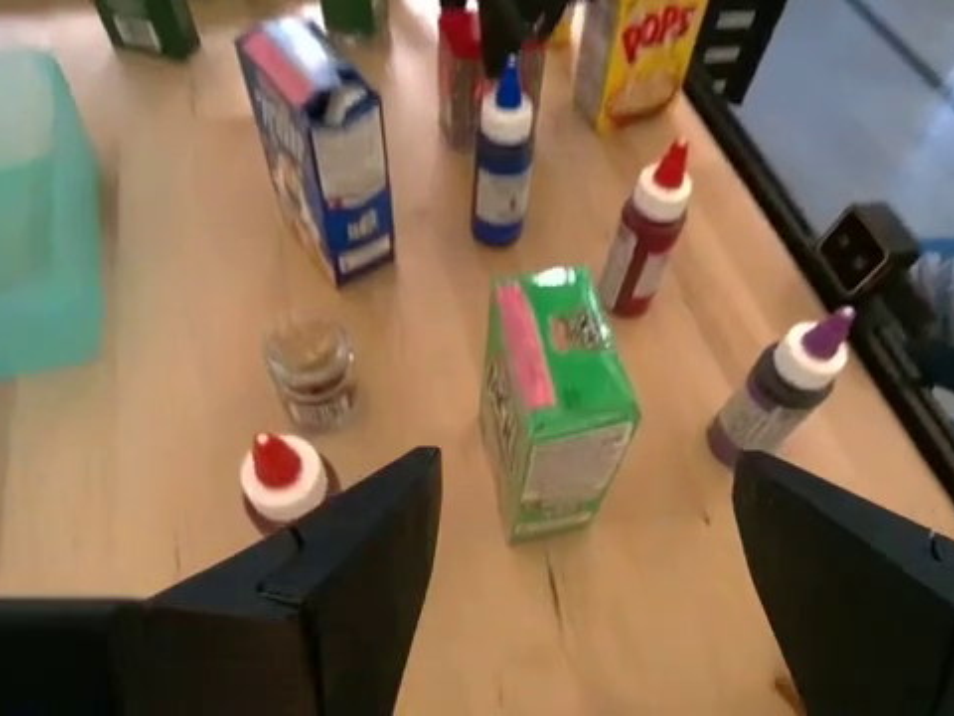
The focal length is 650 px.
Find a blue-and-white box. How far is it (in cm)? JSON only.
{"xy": [322, 150], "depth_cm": 29.8}
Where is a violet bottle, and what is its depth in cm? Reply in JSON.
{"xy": [780, 388], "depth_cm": 29.0}
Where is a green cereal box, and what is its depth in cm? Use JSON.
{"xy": [557, 398], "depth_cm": 22.0}
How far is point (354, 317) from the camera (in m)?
0.38
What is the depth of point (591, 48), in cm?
45.5
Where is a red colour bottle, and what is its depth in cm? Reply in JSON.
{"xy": [648, 229], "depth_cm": 33.6}
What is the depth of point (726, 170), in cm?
48.6
